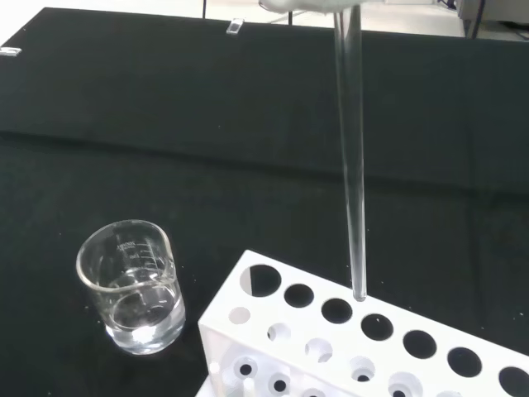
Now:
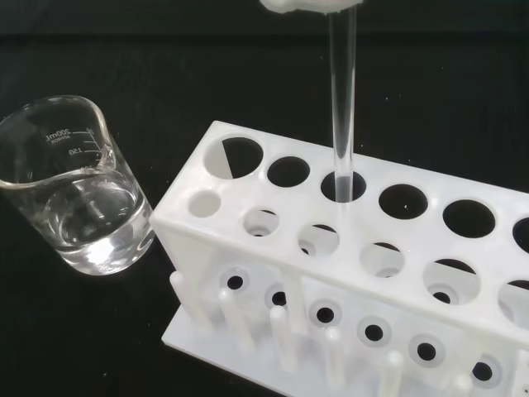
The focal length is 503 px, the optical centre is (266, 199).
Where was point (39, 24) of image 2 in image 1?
[93, 132]
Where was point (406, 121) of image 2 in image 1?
[382, 250]
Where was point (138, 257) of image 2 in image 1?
[170, 342]
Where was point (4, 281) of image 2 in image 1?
[62, 352]
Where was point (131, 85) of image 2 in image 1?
[168, 195]
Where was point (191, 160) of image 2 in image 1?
[229, 278]
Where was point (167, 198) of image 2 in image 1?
[210, 307]
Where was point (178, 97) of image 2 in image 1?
[207, 209]
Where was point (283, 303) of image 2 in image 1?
[282, 390]
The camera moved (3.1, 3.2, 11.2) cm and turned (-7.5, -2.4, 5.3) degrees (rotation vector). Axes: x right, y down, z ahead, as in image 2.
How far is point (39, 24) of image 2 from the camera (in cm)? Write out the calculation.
In image 1: (93, 132)
Lens distortion: small
Without the rotation = (93, 132) rotated by (7.5, 2.4, -5.3) degrees = (104, 81)
Parallax in x = 104 − 39 = 65 px
Pixels from centre = 104 − 266 = -162 px
Depth = (focal length × move right − pixels from centre × move ahead) / parallax = (503 × 3.1 − (-162) × 11.2) / 65 = (1559.3 − (-1814.4)) / 65 = 3373.7 / 65 = 51.9 cm
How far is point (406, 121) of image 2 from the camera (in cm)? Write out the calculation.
In image 1: (382, 250)
Lens distortion: small
Without the rotation = (382, 250) rotated by (7.5, 2.4, -5.3) degrees = (405, 172)
Parallax in y = 172 − 121 = 51 px
Pixels from centre = 172 − 199 = -27 px
Depth = (focal length × move down − pixels from centre × move ahead) / parallax = (503 × 3.2 − (-27) × 11.2) / 51 = (1609.6 − (-302.4)) / 51 = 1912 / 51 = 37.5 cm
